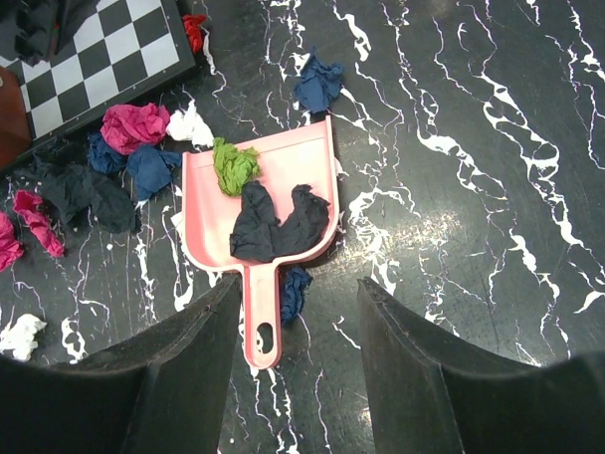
1. Along the viewing direction, how far away is the surface at (x=251, y=420)?
A: 147.8 cm
B: 15.0 cm
C: 68.9 cm
D: 32.1 cm
D
2. What is the range offset of the surface at (x=455, y=273) behind the surface at (x=31, y=394)?
A: 45.4 cm
B: 26.2 cm
C: 15.1 cm
D: 8.7 cm
B
3. Determine whether the surface at (x=349, y=190) is positioned at a distance of less than 65 cm from the camera.
A: Yes
B: No
A
